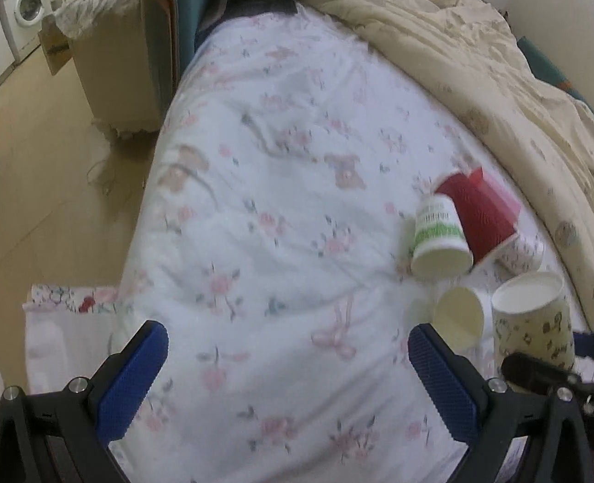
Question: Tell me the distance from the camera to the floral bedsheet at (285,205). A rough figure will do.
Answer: 307 millimeters.

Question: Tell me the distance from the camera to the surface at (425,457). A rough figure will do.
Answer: 204 millimeters.

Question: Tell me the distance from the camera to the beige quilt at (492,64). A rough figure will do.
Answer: 609 millimeters.

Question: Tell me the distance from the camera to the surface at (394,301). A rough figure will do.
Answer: 287 millimeters.

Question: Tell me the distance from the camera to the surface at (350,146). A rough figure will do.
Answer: 371 millimeters.

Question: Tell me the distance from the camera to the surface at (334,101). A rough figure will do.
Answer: 407 millimeters.

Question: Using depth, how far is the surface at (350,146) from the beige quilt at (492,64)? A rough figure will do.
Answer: 745 millimeters.

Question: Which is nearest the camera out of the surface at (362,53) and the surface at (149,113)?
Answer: The surface at (362,53).

